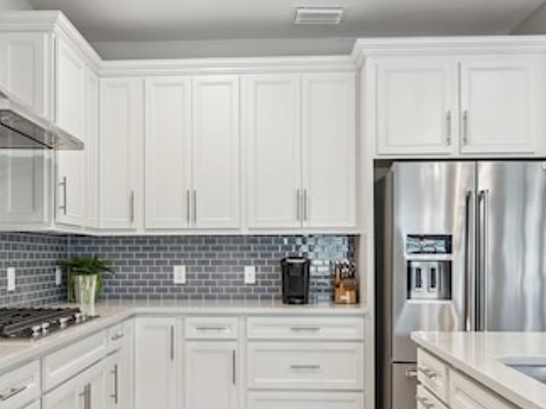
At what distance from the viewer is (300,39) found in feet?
14.2

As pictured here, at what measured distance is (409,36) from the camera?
14.4 feet

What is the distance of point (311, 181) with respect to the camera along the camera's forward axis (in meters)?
3.92

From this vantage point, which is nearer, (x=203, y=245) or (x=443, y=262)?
(x=443, y=262)

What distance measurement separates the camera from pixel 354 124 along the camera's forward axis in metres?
3.95

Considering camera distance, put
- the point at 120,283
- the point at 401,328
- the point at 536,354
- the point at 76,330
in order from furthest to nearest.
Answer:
the point at 120,283, the point at 401,328, the point at 76,330, the point at 536,354

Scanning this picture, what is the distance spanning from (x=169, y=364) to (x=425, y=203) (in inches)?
70.3

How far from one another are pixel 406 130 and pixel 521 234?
0.89 m

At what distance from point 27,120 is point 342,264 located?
2362 mm

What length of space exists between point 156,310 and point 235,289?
2.46 feet

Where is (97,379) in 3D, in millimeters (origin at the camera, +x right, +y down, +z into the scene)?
(-861, 856, 2839)

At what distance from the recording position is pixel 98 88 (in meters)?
3.96

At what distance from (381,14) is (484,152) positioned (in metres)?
1.10

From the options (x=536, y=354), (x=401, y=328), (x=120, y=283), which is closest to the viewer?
(x=536, y=354)

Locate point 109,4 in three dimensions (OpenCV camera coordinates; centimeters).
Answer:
(-100, -121, 370)

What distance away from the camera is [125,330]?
3444 mm

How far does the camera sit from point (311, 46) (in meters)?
4.35

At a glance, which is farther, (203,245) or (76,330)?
(203,245)

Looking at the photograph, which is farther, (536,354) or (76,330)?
(76,330)

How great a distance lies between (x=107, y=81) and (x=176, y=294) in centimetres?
152

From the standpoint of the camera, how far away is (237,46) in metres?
4.37

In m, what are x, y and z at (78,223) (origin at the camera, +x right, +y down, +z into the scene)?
(-1.14, 0.12, 3.47)

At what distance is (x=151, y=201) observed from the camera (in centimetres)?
392
